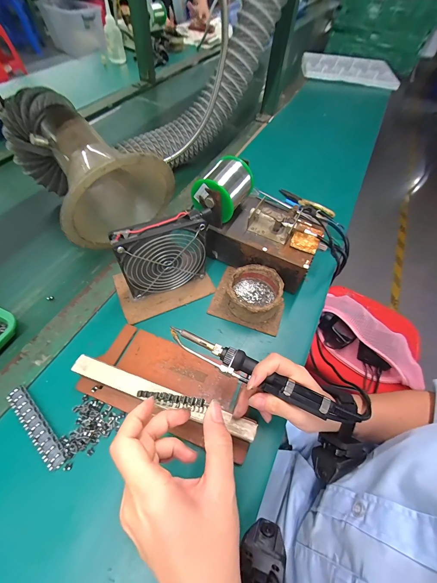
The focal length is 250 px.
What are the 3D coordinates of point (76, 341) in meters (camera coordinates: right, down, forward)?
(-0.199, 0.070, 0.347)

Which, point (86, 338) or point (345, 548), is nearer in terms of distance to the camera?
point (345, 548)

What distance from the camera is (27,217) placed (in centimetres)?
53.2

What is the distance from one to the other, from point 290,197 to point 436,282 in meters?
1.549

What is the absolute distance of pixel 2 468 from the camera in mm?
263

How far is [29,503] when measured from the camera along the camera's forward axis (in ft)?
0.819

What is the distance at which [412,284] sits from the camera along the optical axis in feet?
5.034

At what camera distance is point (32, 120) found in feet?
1.232

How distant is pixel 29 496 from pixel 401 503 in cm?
34.6

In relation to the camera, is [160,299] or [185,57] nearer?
[160,299]

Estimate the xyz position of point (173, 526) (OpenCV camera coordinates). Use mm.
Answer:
(-26, 136, 144)

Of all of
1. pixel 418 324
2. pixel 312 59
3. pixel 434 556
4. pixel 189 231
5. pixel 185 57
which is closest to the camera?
pixel 434 556

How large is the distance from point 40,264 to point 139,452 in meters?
0.556

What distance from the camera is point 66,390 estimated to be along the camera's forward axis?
12.15 inches

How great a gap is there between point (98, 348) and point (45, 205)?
405 mm

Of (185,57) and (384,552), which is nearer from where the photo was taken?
(384,552)

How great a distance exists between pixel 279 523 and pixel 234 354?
244 millimetres

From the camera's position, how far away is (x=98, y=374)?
0.946 feet

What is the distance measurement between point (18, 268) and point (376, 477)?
679mm

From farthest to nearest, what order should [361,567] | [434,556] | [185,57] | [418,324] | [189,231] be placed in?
[418,324] > [185,57] > [189,231] > [361,567] > [434,556]

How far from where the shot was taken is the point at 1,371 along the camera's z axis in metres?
0.320

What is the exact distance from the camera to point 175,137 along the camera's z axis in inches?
21.12

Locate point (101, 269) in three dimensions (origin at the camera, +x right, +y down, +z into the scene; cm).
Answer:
(-19.7, -3.7, 42.0)
